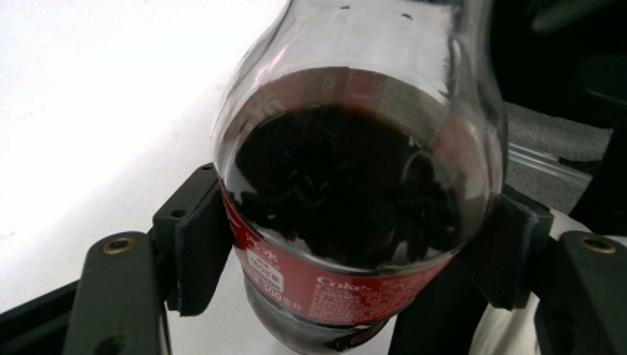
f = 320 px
Find out if the surface at (181,204) is farther than 6 centimeters from the camera
(Y/N)
Y
The surface at (583,153) from the surface at (323,321), distance? Give it in cm. Roughly is fine.
About 105 centimeters apart.
Tell me the distance from the viewpoint to the surface at (583,153). Give it in cm. Roughly is fine.
Close to 84 centimeters.
Report the depth value at the surface at (237,215). Give it in cm. Roughly is fine.
Depth: 7 centimeters.
Which is closer to where the photo was taken from, the surface at (166,153) or the surface at (323,321)?
The surface at (323,321) is nearer the lens.
From where the camera sits, does the surface at (102,138) lie nearer than the surface at (19,215)? (Y/N)
N
how far away is the surface at (19,215) from the surface at (181,204)
Give it in cm. Roughly is fine.
Looks like 18 centimeters.
Could you work out the distance between the surface at (102,138) and the surface at (166,153)? Give it in cm. Roughly is fine.
That's roughly 5 centimeters.
